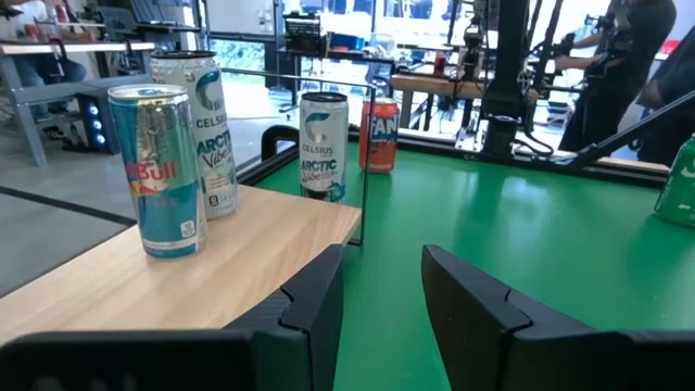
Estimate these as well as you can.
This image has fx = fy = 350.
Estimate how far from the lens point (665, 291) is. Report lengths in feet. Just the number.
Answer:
1.2
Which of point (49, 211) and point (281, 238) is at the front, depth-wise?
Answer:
point (281, 238)
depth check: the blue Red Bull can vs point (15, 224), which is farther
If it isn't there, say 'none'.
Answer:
point (15, 224)
